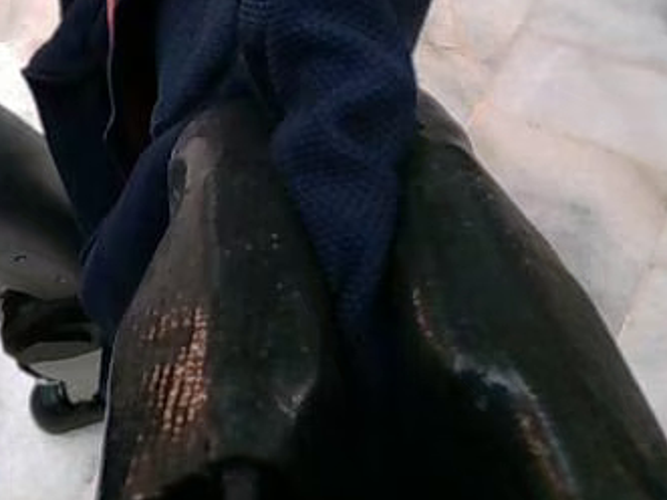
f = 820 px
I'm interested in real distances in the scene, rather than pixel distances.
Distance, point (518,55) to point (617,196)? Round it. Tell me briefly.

Straight-line distance, point (518,55) to point (617,196): 19 cm.

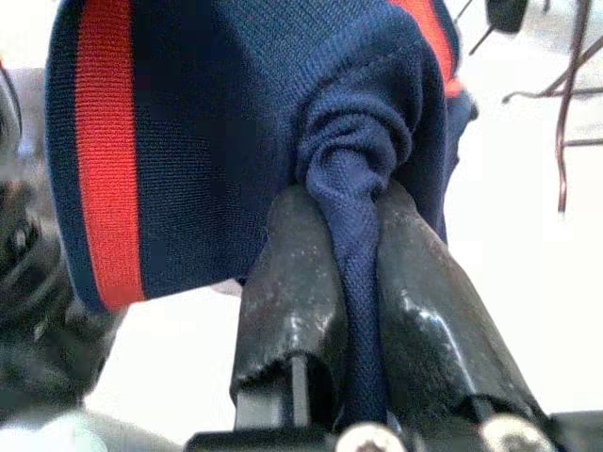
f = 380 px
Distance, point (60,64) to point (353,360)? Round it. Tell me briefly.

Straight-line distance, point (60,64) to point (353,360): 8 cm.

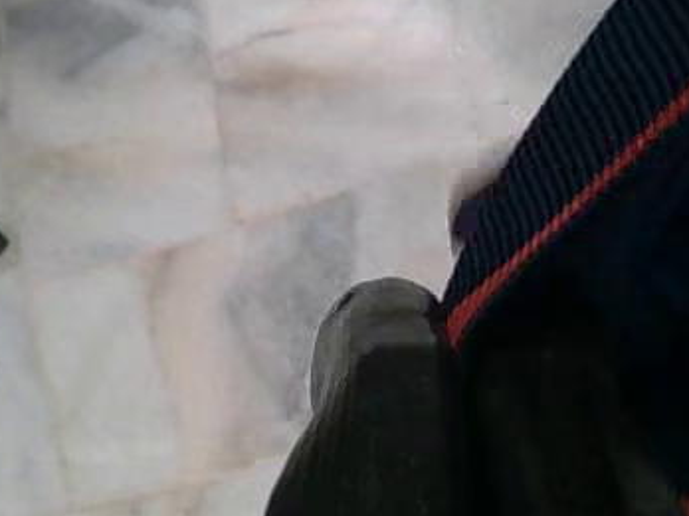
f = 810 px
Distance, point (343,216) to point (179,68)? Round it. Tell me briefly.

Straight-line distance, point (343,216) to point (179,68): 27 cm.

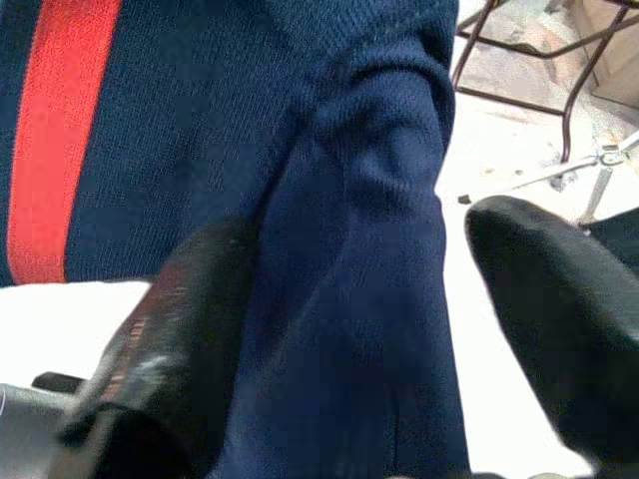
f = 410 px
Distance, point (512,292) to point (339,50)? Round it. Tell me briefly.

Straight-line distance, point (512,292) to point (339,50): 6 cm.

